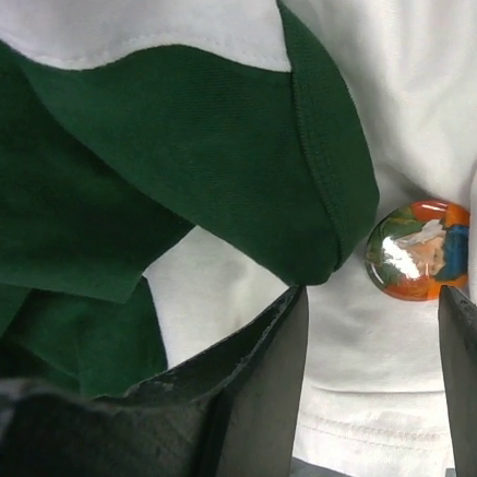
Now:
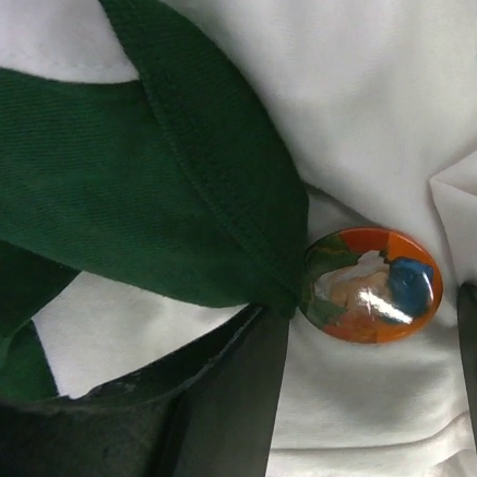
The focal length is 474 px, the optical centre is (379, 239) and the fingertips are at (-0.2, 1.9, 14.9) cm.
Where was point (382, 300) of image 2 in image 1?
[437, 261]
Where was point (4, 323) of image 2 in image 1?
[139, 261]
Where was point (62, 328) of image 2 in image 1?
[172, 276]
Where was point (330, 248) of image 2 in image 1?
[401, 218]
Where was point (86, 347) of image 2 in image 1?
[189, 294]
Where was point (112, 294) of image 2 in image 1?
[215, 251]
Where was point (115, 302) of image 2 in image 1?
[216, 259]
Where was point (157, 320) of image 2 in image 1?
[245, 278]
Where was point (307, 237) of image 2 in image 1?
[376, 215]
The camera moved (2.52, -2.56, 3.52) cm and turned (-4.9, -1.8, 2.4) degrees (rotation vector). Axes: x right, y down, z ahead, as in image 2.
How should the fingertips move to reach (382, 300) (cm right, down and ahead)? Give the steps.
In image 1: (437, 261)
Lens distortion: small
Without the rotation = (437, 261) rotated by (4.9, 1.8, -2.4) degrees = (452, 218)
Parallax in y = 218 − 300 = -82 px
Pixels from centre = 218 − 239 = -21 px
Depth = (focal length × move down − pixels from centre × move ahead) / parallax = (474 × (-2.56) − (-21) × 3.52) / (-82) = (-1213.44 − (-73.92)) / (-82) = -1139.52 / (-82) = 13.9 cm
Right of the camera = (x − centre x) × depth / focal length = (382 − 379) × 13.9 / 474 = 0.1 cm
Down from the camera = (y − centre y) × depth / focal length = (300 − 239) × 13.9 / 474 = 1.8 cm
Offset = (right, down, depth) − fingertips = (0.1, 1.8, 13.9) − (-0.2, 1.9, 14.9) = (0.3, -0.1, -1.0) cm
If I closed now, would that point be between the fingertips? yes
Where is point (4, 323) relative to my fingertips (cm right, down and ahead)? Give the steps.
In image 1: (139, 261)
Lens distortion: small
Without the rotation = (139, 261) rotated by (4.9, 1.8, -2.4) degrees = (158, 230)
Parallax in x = 158 − 4 = 154 px
Pixels from centre = 158 − 379 = -221 px
Depth = (focal length × move right − pixels from centre × move ahead) / parallax = (474 × 2.52 − (-221) × 3.52) / 154 = (1194.48 − (-777.92)) / 154 = 1972.4 / 154 = 12.8 cm
Right of the camera ≈ -10.3 cm
Down from the camera ≈ 2.3 cm
Offset = (right, down, depth) − fingertips = (-10.3, 2.3, 12.8) − (-0.2, 1.9, 14.9) = (-10.1, 0.4, -2.1) cm
If I closed now, would that point be between the fingertips? no
